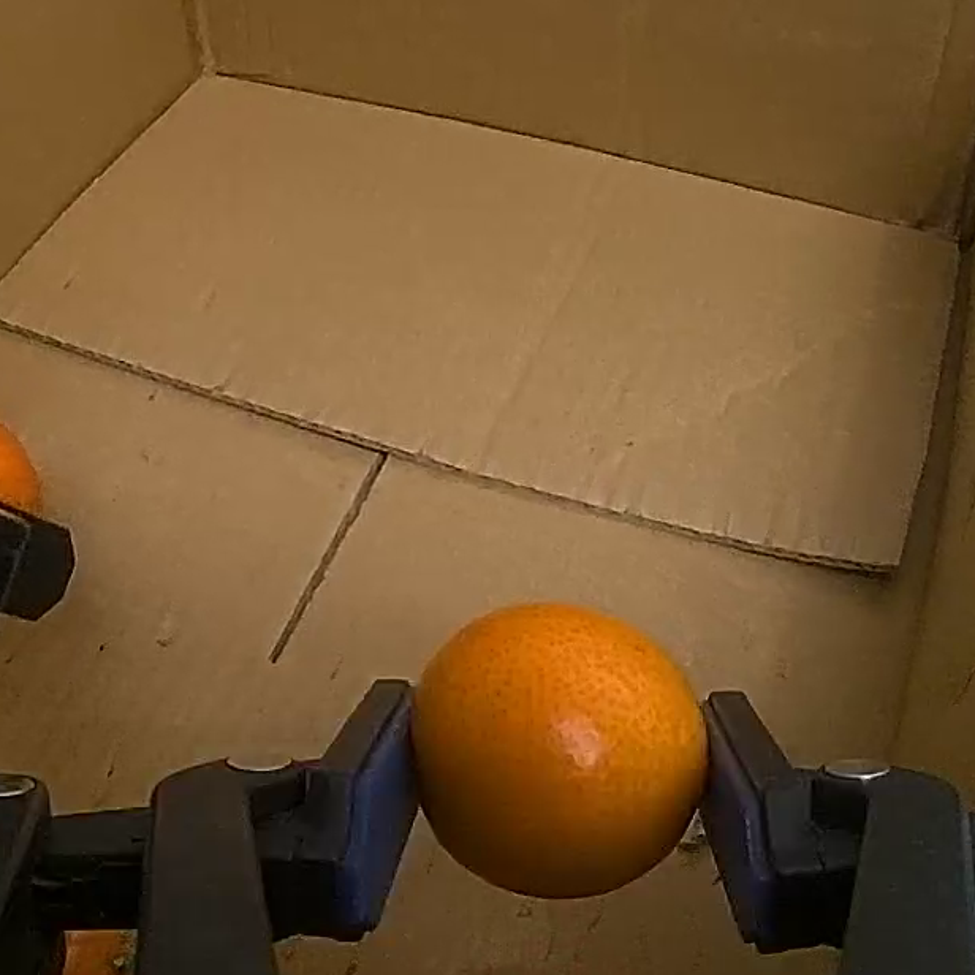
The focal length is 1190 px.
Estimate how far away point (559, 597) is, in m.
0.263
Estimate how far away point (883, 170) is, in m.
0.332
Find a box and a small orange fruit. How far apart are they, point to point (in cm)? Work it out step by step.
Box: pixel (418, 230), depth: about 34.0 cm
Small orange fruit: pixel (559, 736), depth: about 12.0 cm
Difference across the image: about 10.0 cm
Depth difference = 34.0 - 12.0 = 22.0 cm
Distance = sqrt(difference across the image^2 + depth difference^2) = sqrt(10.0^2 + 22.0^2) = 24.2 cm
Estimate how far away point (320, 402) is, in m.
0.299
